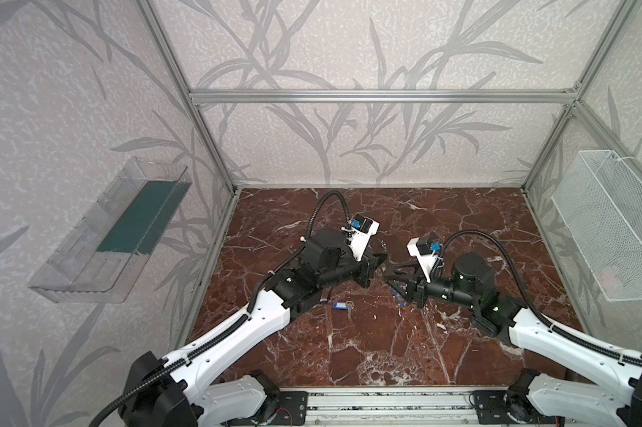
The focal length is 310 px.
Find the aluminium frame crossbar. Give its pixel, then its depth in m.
(552, 97), 0.973 m
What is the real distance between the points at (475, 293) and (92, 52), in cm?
92.7
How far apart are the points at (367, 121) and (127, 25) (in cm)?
67.5
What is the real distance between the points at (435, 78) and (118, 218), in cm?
92.1
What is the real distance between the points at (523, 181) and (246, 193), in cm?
111.3
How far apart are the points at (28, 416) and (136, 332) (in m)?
0.25
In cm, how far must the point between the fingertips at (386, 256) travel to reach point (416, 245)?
11.8
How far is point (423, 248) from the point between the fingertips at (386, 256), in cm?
13.0
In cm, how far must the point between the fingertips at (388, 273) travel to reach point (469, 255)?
20.0
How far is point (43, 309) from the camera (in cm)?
55.4
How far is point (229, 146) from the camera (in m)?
1.13
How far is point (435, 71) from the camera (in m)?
0.94
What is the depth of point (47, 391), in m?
0.56
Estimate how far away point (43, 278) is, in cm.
54.6
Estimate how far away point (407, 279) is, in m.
0.66
